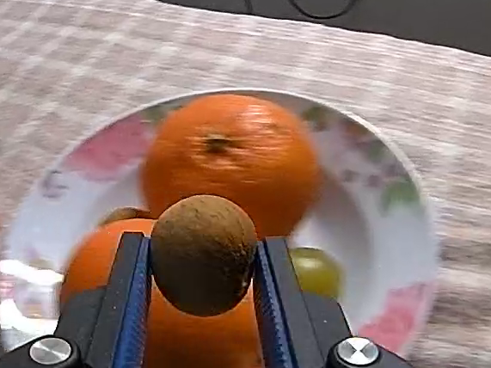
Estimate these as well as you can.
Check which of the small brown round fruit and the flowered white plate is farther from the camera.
flowered white plate
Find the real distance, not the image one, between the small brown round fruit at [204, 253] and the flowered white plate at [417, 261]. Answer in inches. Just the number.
4.3
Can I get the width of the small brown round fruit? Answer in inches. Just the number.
0.9
